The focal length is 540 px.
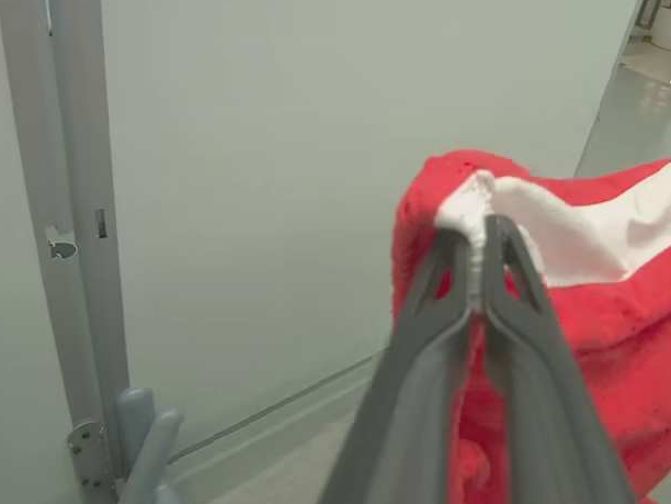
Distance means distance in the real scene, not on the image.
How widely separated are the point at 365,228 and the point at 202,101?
0.34 metres

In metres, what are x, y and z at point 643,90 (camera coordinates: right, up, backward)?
(2.121, 1.120, -3.312)

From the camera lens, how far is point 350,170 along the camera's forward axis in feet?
2.53

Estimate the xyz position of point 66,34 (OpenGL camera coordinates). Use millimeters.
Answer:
(-224, 184, -492)

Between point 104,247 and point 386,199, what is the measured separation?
39.1 centimetres

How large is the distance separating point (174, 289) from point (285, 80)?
0.29 m

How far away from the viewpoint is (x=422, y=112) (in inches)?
31.10

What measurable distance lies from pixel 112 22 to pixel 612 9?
0.89 metres

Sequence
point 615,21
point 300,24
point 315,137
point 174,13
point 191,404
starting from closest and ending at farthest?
point 174,13, point 300,24, point 315,137, point 191,404, point 615,21

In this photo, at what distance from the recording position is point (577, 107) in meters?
1.04

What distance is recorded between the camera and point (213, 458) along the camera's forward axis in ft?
2.98

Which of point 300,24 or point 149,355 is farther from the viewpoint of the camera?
point 149,355

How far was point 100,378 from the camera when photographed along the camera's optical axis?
714 mm

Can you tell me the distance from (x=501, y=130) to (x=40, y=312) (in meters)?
0.72

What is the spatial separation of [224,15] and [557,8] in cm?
59.1

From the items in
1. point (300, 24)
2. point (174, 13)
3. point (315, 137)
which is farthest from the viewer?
point (315, 137)

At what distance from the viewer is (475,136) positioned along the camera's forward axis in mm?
889

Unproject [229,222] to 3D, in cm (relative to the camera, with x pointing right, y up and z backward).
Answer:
(-12.5, 3.8, -70.4)

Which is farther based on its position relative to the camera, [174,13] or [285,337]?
[285,337]

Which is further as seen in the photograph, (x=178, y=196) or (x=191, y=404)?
(x=191, y=404)

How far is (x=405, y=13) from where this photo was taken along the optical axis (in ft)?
2.20

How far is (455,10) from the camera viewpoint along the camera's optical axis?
28.28 inches

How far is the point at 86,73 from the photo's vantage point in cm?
51.9
